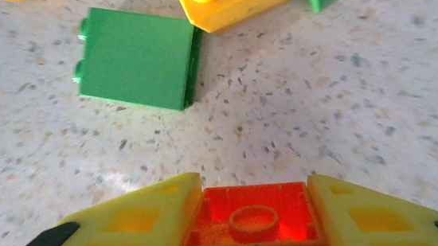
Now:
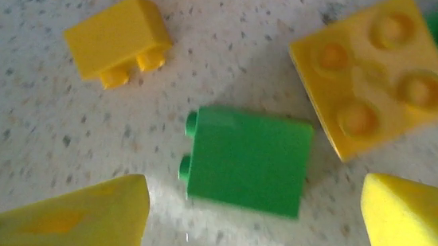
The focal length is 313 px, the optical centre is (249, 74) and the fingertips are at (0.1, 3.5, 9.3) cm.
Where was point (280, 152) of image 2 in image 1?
[163, 46]
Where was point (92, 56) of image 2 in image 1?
out of view
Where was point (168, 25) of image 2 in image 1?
out of view
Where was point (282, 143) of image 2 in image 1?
[163, 37]
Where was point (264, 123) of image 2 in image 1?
[147, 20]
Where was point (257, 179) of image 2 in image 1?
[143, 74]
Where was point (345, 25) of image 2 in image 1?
out of view
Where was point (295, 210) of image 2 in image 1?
[178, 102]
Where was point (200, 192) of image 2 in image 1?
[91, 91]
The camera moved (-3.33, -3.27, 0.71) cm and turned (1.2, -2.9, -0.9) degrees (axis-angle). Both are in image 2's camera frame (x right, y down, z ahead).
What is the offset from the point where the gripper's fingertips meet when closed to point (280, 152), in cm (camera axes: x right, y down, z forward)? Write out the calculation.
Same point in image 1: (163, 46)
Lens distortion: small
Corrected for the turn = (163, 46) rotated by (-1.2, 2.9, 0.9) degrees = (180, 52)
Shift in x = 180 - 280 = -100 px
Pixels from centre = 180 - 249 = -69 px
Depth = (focal length · move right - pixels from centre · move ahead) / shift = (313 · (-3.33) - (-69) · 0.71) / (-100) = (-1042.29 - (-48.99)) / (-100) = -993.3 / (-100) = 9.9 cm
Right of the camera = (x - centre x) · depth / focal length = (280 - 249) · 9.9 / 313 = 1.0 cm
Down from the camera = (y - centre y) · depth / focal length = (152 - 74) · 9.9 / 313 = 2.5 cm
From the fingertips = (right, down, depth) - fingertips = (1.0, 2.5, 9.9) - (0.1, 3.5, 9.3) = (0.9, -1.0, 0.6) cm
Between the fingers? maybe
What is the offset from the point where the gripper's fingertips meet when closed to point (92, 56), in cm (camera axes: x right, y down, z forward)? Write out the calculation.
Same point in image 1: out of view, so can't triangulate
Depth ≈ 10.9 cm
Right of the camera = (x - centre x) · depth / focal length = (92 - 249) · 10.9 / 313 = -5.5 cm
Down from the camera = (y - centre y) · depth / focal length = (56 - 74) · 10.9 / 313 = -0.6 cm
From the fingertips = (right, down, depth) - fingertips = (-5.5, -0.6, 10.9) - (0.1, 3.5, 9.3) = (-5.6, -4.1, 1.6) cm
Between the fingers? no
